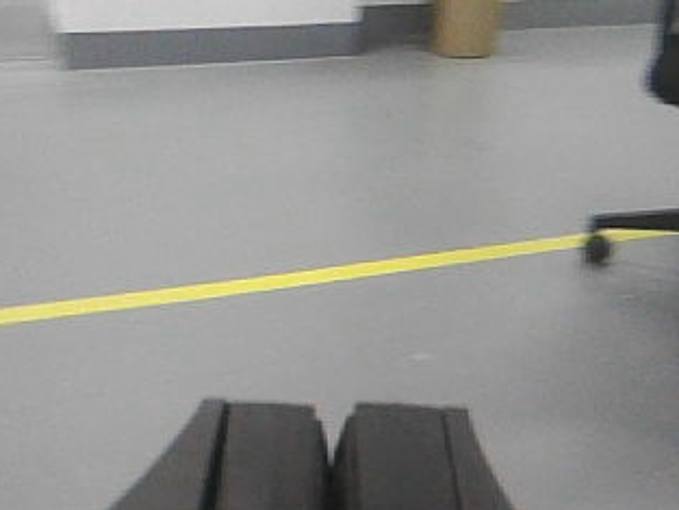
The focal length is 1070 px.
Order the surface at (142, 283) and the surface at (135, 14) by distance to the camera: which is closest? The surface at (142, 283)
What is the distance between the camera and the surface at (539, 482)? Roughly 1.62m
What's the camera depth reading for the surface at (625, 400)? Roughly 1.85m
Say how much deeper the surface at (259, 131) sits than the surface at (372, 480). Roughly 2.96m
